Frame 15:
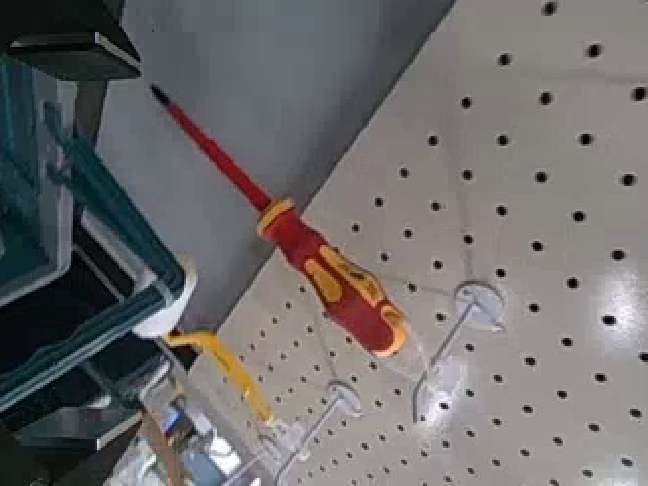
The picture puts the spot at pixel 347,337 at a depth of 14 inches.
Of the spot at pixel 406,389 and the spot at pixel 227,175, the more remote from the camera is the spot at pixel 406,389.
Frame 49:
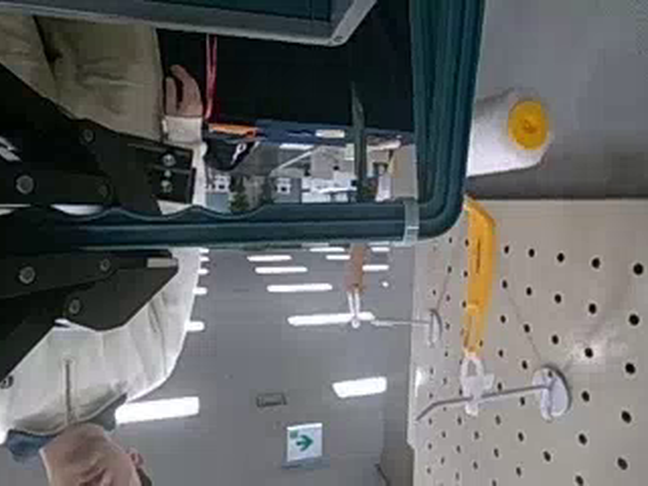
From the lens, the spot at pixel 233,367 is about 149 inches away.
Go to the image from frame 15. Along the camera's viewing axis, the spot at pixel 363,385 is 15 inches out.
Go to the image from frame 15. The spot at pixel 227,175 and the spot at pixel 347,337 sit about 7 inches from each other.
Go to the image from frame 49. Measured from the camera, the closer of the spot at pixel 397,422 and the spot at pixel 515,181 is the spot at pixel 515,181.
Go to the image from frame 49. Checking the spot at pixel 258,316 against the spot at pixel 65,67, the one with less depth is the spot at pixel 65,67.
